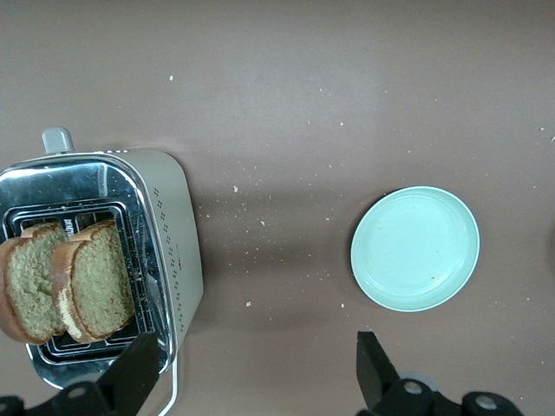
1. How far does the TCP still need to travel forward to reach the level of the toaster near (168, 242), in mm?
I'd say 200mm.
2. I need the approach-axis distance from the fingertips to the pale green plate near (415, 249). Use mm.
359mm in the pointing direction.
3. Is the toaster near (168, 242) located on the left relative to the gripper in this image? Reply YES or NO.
YES
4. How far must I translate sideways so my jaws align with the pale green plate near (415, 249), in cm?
22cm right to line up with the pale green plate near (415, 249).
